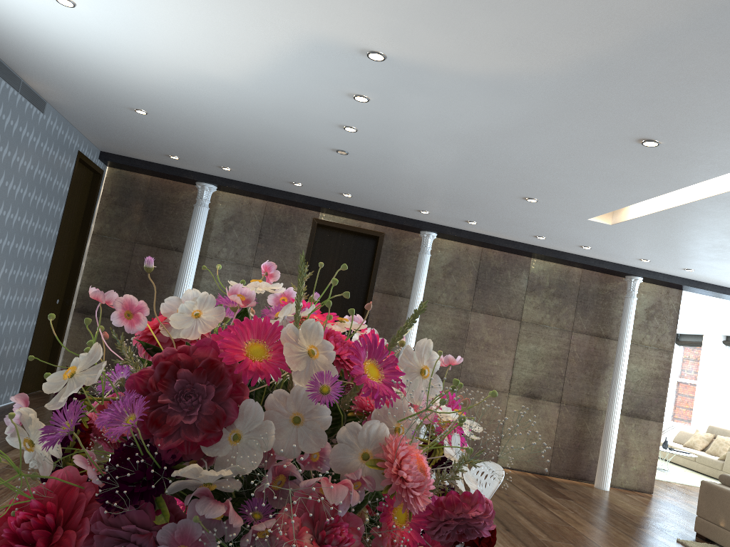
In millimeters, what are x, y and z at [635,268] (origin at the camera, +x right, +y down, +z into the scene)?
(3651, -72, 8532)

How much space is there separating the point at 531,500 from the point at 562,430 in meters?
2.08

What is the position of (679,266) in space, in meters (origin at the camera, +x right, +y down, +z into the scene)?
(3.94, -0.08, 7.92)

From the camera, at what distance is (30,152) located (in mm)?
5864

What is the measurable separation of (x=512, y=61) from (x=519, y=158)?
1645 millimetres

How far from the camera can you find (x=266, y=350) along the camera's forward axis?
1.95ft

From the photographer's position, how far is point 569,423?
28.5ft

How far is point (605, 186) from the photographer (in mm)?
5269

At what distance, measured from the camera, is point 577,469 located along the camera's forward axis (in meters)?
8.68

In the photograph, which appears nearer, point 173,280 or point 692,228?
point 692,228

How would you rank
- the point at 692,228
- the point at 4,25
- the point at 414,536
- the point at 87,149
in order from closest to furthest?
1. the point at 414,536
2. the point at 4,25
3. the point at 692,228
4. the point at 87,149

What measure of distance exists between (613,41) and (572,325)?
6.32 metres

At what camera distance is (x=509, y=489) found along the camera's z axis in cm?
719

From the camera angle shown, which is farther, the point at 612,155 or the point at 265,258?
the point at 265,258

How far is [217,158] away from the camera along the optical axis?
22.8 ft

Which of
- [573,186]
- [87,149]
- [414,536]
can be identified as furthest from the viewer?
[87,149]

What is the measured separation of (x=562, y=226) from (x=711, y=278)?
2744 mm

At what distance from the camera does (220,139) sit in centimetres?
615

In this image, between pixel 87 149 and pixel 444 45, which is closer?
pixel 444 45

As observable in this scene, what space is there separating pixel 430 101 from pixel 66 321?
572cm

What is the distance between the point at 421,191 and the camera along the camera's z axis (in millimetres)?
6633

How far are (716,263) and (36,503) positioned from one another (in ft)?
26.5

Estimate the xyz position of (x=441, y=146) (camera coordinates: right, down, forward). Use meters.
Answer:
(0.61, -1.02, 5.04)
